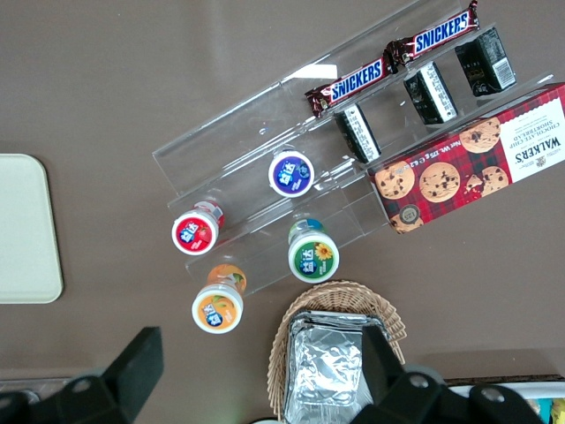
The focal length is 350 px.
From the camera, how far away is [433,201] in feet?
1.304

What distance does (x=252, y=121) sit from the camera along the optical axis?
56.1 centimetres

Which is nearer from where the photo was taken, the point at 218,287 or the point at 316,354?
the point at 218,287

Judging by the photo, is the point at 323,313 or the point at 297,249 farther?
the point at 323,313

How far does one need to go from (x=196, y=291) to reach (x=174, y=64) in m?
0.381

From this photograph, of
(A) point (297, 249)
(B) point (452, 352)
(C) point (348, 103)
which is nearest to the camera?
(A) point (297, 249)

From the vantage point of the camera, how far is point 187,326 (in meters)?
0.636

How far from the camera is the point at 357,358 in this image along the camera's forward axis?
57.7 cm

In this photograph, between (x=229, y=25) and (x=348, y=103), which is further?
(x=229, y=25)

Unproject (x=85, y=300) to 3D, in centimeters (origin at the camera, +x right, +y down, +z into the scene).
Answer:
(-36.0, 16.3, 62.7)

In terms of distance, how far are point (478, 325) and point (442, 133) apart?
430 millimetres

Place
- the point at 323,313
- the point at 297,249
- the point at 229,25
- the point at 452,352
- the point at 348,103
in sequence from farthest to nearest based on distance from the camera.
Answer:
the point at 452,352, the point at 323,313, the point at 229,25, the point at 348,103, the point at 297,249

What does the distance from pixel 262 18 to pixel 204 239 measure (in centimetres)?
35.4

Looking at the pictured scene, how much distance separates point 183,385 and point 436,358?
48.0 cm

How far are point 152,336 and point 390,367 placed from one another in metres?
0.086

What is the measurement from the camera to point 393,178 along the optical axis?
15.48 inches

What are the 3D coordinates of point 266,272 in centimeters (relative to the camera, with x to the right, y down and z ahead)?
(-3.6, 10.5, 58.1)

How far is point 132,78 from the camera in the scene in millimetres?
548

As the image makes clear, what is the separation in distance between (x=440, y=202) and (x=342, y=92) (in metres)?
0.175

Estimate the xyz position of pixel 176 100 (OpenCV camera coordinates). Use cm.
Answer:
(-17.7, -17.3, 55.6)

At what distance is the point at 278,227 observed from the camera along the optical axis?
594mm

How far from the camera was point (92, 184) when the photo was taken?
58.1cm

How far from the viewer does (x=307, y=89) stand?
0.551 m
